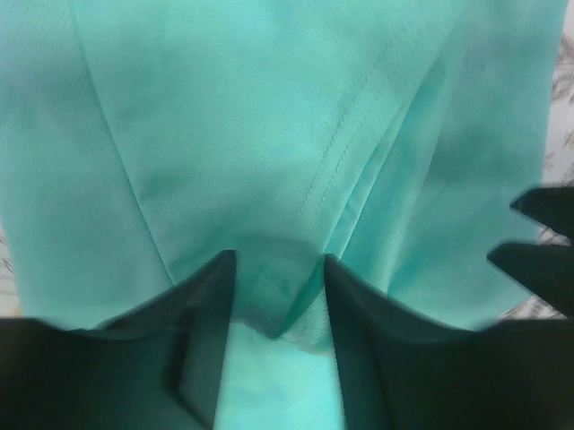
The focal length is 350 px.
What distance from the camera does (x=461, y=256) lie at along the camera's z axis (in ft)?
0.593

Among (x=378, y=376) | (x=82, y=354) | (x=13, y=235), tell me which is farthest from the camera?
(x=13, y=235)

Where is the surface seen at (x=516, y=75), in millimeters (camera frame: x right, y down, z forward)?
(117, -71, 173)

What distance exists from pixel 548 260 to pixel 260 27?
0.119 m

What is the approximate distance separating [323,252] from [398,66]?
3.14 inches

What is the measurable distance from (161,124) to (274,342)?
0.393 feet

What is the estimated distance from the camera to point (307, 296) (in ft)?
0.514

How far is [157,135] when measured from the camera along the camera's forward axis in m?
0.134

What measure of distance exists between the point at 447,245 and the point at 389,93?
0.089 m

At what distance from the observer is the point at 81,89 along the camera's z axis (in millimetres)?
123

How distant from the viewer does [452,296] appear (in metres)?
0.178

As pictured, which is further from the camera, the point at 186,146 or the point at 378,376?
the point at 186,146

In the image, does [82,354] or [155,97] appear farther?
[155,97]

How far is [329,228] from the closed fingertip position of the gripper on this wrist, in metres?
0.027

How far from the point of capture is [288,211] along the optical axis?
152 mm

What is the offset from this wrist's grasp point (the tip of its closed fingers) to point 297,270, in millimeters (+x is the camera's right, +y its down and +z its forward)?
(9, 5, 7)

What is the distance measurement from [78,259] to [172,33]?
9.7 cm

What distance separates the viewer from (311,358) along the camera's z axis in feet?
0.635

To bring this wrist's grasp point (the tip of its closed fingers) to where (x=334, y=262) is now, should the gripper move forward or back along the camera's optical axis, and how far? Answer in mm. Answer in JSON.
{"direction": "back", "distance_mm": 19}

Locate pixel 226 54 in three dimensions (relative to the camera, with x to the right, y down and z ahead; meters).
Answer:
(-0.020, -0.061, 0.130)

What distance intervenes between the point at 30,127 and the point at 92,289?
0.069 metres

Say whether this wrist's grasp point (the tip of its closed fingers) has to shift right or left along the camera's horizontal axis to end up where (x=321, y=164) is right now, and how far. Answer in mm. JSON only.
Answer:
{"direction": "right", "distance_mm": 19}

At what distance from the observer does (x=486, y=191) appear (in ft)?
0.602

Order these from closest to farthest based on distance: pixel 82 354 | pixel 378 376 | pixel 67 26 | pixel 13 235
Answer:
pixel 82 354
pixel 378 376
pixel 67 26
pixel 13 235

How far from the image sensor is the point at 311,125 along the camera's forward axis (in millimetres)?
143

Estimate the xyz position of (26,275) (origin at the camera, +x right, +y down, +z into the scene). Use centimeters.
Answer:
(-10.6, 2.4, 14.6)

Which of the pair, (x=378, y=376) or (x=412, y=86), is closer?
(x=378, y=376)
